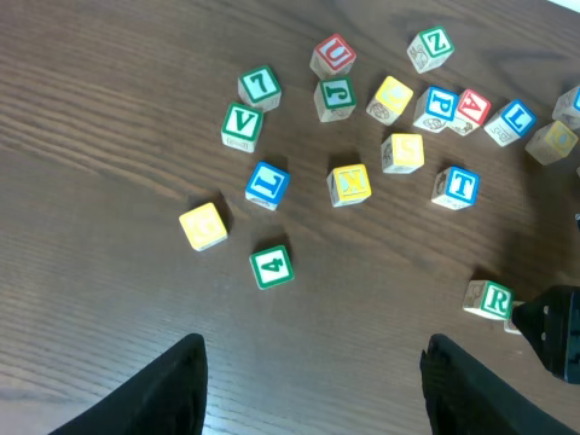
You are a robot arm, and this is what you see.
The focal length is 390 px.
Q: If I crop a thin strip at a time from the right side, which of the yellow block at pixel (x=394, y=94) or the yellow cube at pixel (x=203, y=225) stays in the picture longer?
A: the yellow cube
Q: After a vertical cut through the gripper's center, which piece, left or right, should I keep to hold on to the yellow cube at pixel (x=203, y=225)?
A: left
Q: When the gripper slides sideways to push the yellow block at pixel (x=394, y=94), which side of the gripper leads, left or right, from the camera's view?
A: right
